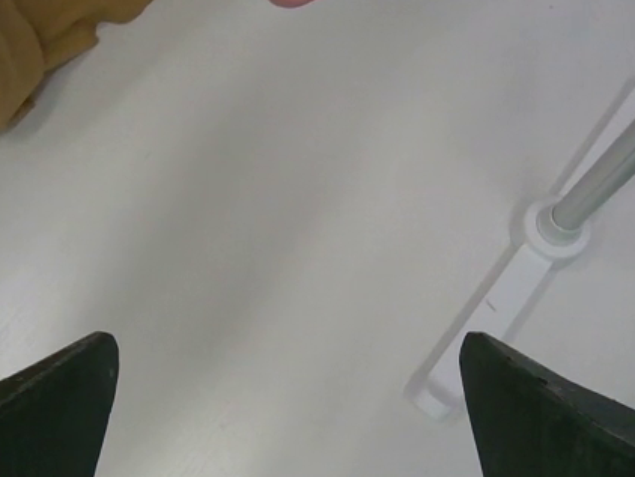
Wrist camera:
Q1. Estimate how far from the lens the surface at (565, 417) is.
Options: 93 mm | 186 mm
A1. 93 mm

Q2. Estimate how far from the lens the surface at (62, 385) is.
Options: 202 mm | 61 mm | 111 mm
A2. 111 mm

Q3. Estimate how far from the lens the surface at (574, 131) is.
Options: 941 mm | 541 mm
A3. 541 mm

